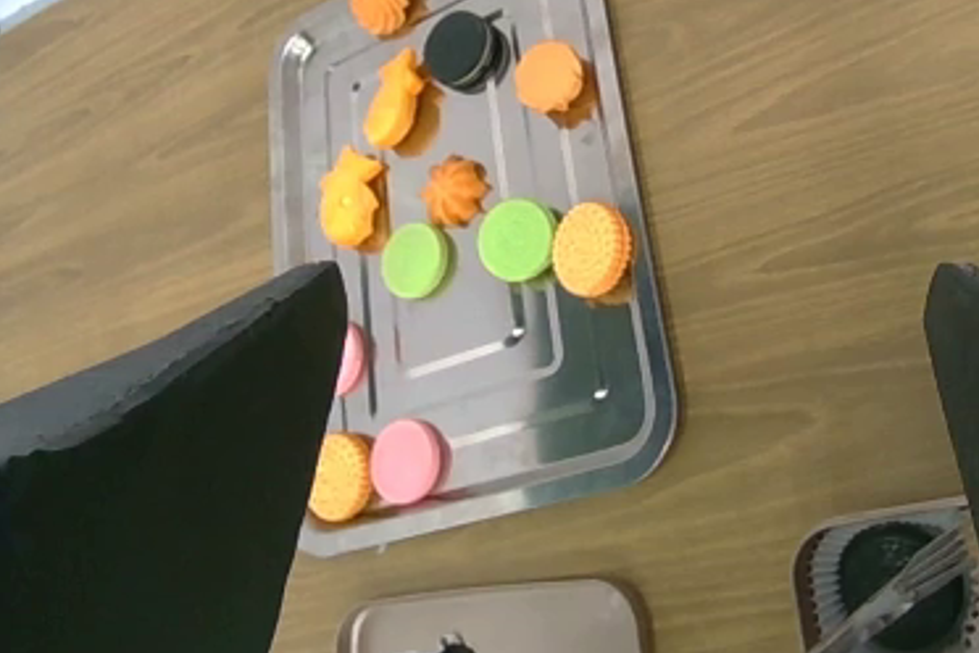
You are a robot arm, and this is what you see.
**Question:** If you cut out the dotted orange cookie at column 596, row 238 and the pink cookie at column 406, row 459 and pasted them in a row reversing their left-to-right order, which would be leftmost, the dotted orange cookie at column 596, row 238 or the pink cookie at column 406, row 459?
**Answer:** the dotted orange cookie

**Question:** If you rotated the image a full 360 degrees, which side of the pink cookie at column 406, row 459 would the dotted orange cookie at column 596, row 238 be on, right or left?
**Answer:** right

